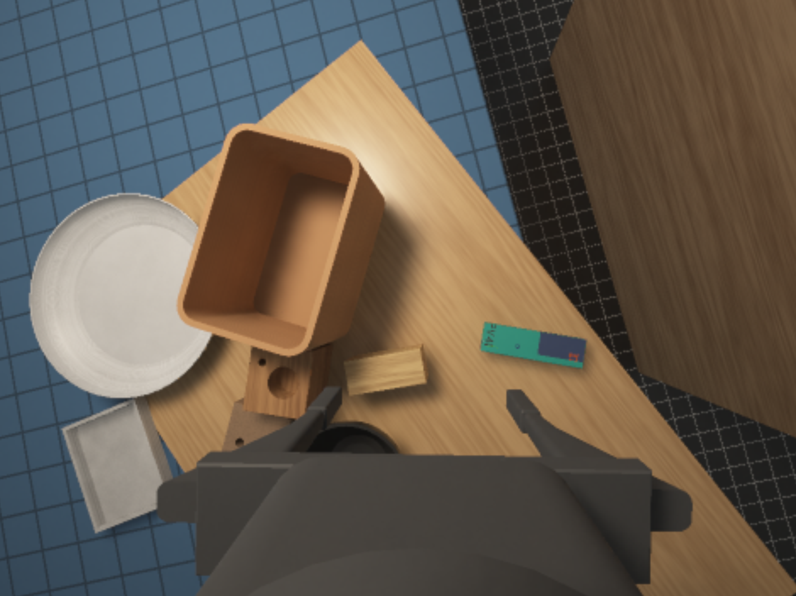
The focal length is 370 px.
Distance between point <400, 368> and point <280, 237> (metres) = 0.19
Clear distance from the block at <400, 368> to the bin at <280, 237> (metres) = 0.02
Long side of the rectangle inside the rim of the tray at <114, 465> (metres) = 0.11
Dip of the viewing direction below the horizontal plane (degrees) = 82
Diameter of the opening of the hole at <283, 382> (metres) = 0.03
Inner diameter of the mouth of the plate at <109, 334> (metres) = 0.21
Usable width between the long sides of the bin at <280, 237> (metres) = 0.10
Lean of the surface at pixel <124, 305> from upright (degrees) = 90
